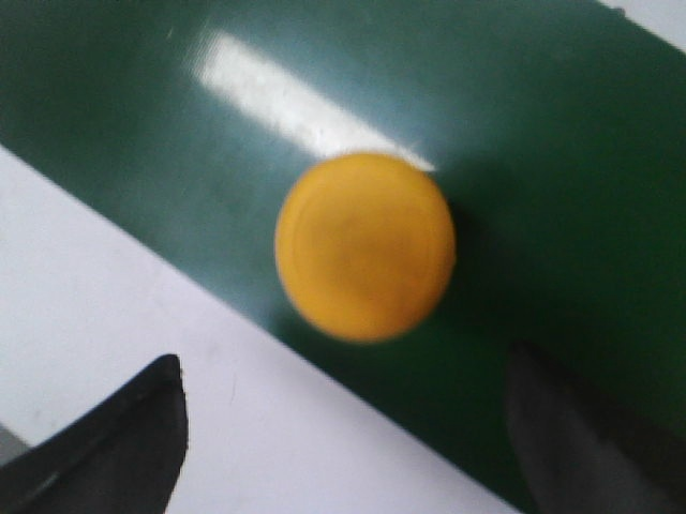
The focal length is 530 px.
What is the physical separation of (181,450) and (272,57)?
0.130 meters

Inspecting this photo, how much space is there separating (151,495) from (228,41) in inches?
5.74

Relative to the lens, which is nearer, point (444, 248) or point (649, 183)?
point (444, 248)

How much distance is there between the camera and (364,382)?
187mm

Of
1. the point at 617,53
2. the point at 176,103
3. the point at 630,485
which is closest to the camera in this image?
the point at 630,485

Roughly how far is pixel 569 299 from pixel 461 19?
0.319ft

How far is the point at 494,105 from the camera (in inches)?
6.75

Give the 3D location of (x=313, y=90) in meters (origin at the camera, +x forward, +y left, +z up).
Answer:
(0.181, 0.009, 0.053)

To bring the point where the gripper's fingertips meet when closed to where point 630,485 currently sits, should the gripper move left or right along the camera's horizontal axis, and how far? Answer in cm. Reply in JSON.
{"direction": "right", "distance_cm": 3.5}

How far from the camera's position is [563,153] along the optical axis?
0.556 feet

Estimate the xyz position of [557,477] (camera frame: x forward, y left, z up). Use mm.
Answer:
(93, -38, -40)

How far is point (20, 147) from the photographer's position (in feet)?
0.659

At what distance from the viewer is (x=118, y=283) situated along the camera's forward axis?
0.895 feet

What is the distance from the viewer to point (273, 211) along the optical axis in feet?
0.611

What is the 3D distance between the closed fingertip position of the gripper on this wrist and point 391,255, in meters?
0.031

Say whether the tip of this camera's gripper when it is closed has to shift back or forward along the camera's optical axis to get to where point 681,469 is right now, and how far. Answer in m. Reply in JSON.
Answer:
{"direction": "back", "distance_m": 0.049}

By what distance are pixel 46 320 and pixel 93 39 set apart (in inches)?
6.25

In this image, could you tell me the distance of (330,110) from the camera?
180 millimetres

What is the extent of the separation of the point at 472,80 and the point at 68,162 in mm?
148

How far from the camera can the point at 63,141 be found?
197 mm

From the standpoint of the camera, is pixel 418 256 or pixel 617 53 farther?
pixel 617 53

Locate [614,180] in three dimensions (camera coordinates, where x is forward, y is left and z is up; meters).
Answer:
(0.168, -0.087, 0.020)

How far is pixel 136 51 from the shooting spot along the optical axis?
190mm

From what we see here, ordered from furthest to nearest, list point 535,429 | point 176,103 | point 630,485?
point 176,103
point 535,429
point 630,485

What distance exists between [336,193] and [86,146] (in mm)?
123

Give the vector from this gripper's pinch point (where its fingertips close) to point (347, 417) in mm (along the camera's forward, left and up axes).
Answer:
(144, -1, -53)
